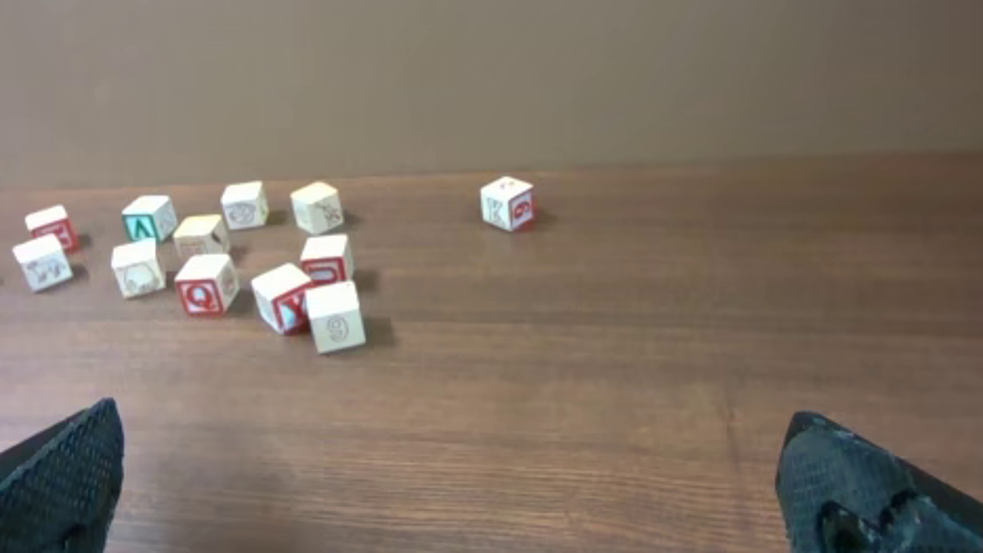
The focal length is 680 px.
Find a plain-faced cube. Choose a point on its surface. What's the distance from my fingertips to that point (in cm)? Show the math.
Where the fingertips would meet: at (449, 444), depth: about 9.5 cm
Plain-faced cube: at (282, 287), depth: about 43.7 cm
Forward = object depth - fingertip depth = 43.7 - 9.5 = 34.2 cm
Right of the fingertips: about -10.8 cm
Down from the fingertips: about 2.5 cm
Straight-line distance = sqrt(forward^2 + right^2 + down^2) = sqrt(34.2^2 + (-10.8)^2 + 2.5^2) = 36.0 cm
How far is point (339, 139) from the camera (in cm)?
65.3
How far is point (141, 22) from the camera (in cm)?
62.6
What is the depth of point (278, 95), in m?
0.641
